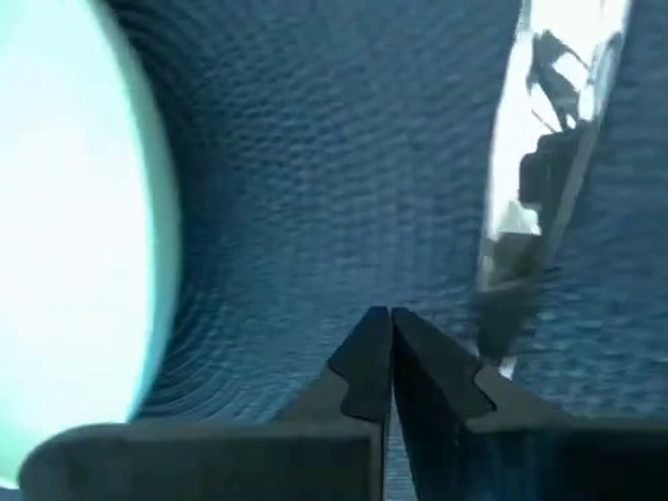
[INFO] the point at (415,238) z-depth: 116 mm.
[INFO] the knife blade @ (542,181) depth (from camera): 101 mm.
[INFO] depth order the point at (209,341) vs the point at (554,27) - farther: The point at (209,341).
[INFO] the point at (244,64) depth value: 129 mm.
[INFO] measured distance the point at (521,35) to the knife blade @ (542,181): 32 mm.
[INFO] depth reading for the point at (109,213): 147 mm.
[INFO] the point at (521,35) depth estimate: 97 mm.
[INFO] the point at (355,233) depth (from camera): 124 mm.
